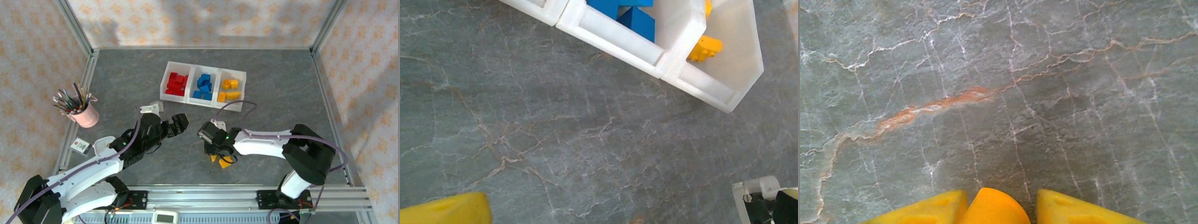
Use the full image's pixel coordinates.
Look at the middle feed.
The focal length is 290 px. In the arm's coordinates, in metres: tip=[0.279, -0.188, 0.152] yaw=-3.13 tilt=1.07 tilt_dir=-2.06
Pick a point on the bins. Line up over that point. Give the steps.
Bins: pixel (630, 43)
Spot straight below the gripper: (495, 218)
Offset right in the image ≈ 0.082 m
Offset up in the image ≈ 0.151 m
Image right, in the arm's axes = (cos(yaw), sin(yaw)) = (cos(-3.13), sin(-3.13)) = (-1.000, -0.012)
Image up, in the arm's axes = (-sin(yaw), cos(yaw)) = (0.012, -1.000)
Move = offset right * image right + offset up * image up = 0.082 * (-1.000, -0.012) + 0.151 * (0.012, -1.000) = (-0.080, -0.152) m
New position = tip + move = (0.279, -0.188) + (-0.080, -0.152) = (0.199, -0.340) m
Distance to move = sqrt((-0.080)^2 + (-0.152)^2) = 0.172 m
Already lined up (within 0.02 m)? 0.172 >= 0.02, so no
